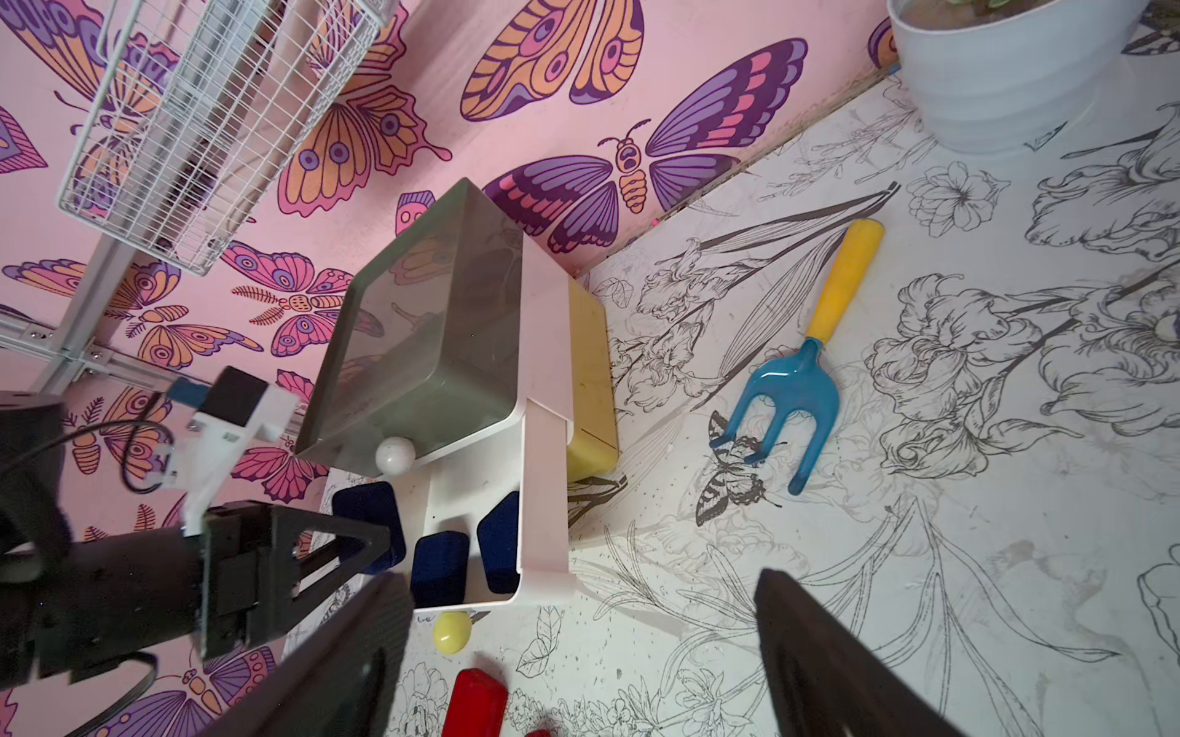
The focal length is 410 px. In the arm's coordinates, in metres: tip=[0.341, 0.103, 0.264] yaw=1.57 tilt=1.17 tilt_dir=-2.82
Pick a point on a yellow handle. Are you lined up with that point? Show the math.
Yellow handle: pixel (846, 282)
Going straight down, the gripper lands at: (825, 642)
Gap right in the picture ≈ 0.087 m
Gap up in the picture ≈ 0.222 m
Picture right, in the arm's axes = (cos(yaw), sin(yaw)) = (cos(1.57), sin(1.57)) = (0.001, 1.000)
Picture up, in the arm's axes = (-sin(yaw), cos(yaw)) = (-1.000, 0.001)
Move = gap right × picture right + gap up × picture up = 0.087 × (0.001, 1.000) + 0.222 × (-1.000, 0.001) = (-0.222, 0.087) m
New position = tip + move = (0.341, 0.103) + (-0.222, 0.087) = (0.119, 0.190) m
Length of the move = √((-0.222)² + 0.087²) = 0.238 m
Lined up (within 0.02 m)? 0.238 ≥ 0.02, so no
